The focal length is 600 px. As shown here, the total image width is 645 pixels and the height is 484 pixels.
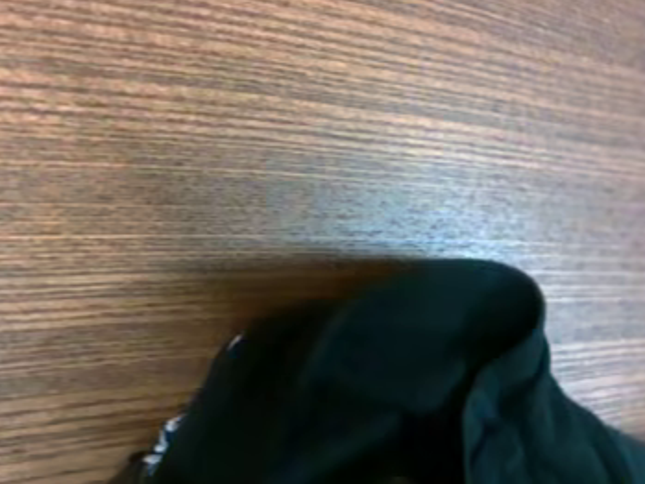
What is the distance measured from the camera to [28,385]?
0.378 feet

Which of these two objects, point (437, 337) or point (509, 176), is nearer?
point (437, 337)

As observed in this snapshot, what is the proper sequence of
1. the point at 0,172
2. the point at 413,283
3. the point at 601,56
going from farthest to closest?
1. the point at 601,56
2. the point at 413,283
3. the point at 0,172

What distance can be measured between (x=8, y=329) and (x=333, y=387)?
0.249 feet

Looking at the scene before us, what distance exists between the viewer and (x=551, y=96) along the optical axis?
7.69 inches

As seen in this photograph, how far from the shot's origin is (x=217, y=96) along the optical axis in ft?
0.451

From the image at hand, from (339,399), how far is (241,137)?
0.068 m

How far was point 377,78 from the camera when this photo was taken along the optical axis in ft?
0.527

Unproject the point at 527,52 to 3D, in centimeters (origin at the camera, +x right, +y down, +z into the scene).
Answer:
(6.1, -5.7, 19.0)

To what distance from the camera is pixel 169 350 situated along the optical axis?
5.16 inches

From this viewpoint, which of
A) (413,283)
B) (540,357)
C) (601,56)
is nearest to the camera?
(413,283)

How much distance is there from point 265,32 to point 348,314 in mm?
70

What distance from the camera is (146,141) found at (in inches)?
5.07

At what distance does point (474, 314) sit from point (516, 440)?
0.045 meters

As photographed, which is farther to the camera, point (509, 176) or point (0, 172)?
point (509, 176)

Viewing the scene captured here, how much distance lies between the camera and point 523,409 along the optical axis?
18.2 cm

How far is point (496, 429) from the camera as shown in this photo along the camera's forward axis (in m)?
0.179

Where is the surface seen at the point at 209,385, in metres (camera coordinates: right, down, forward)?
(-0.026, 0.033, 0.135)

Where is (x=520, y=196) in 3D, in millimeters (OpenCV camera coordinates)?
(59, -13, 189)

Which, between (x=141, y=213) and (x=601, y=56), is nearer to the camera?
(x=141, y=213)

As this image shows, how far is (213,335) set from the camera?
0.448 ft

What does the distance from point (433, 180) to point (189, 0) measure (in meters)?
0.079

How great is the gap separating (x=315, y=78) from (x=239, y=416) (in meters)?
0.084
